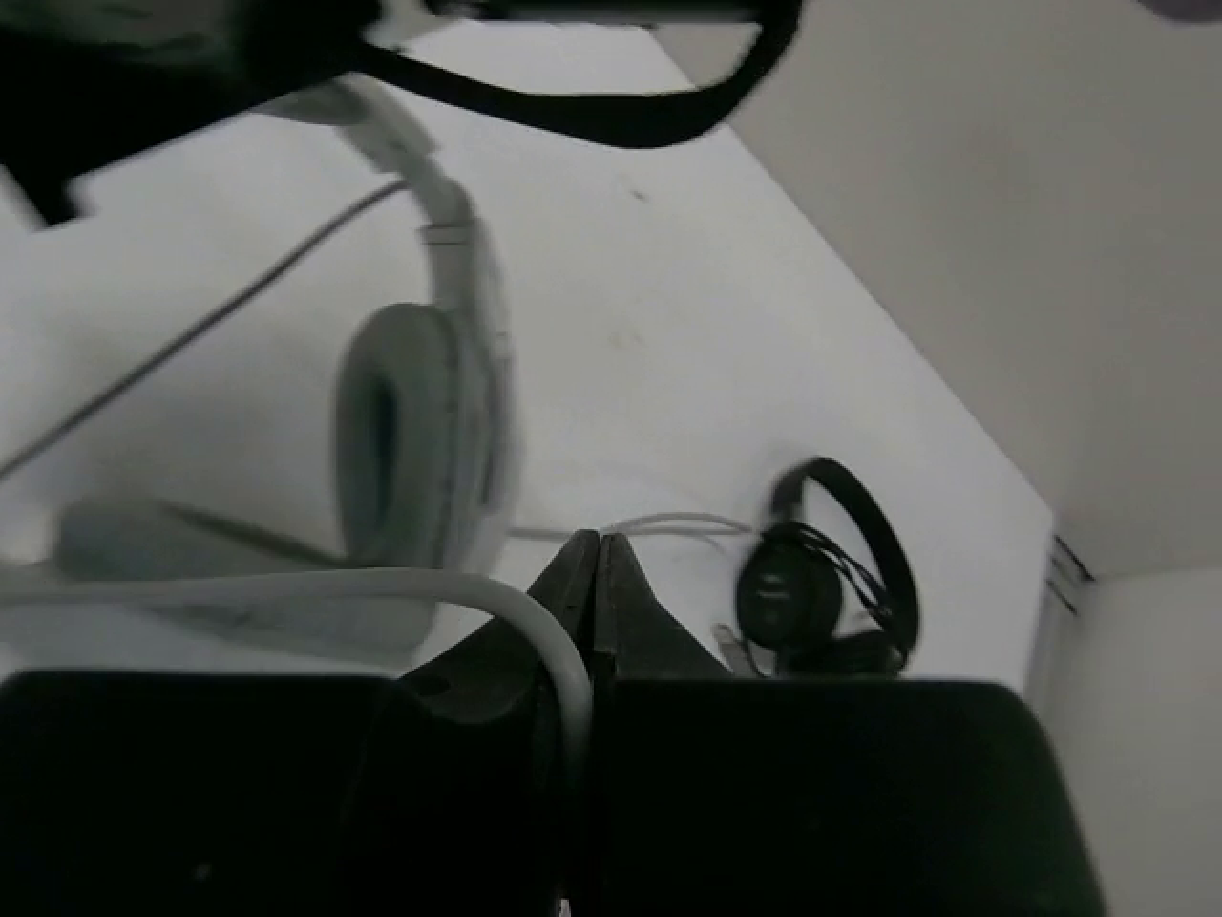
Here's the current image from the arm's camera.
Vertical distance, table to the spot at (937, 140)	12.7 cm.
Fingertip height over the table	25.3 cm.
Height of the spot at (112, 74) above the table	23.1 cm.
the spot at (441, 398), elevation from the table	14.7 cm.
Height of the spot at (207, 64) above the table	23.8 cm.
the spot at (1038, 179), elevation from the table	16.7 cm.
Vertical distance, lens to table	38.0 cm.
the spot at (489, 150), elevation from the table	0.0 cm.
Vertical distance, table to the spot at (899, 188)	8.2 cm.
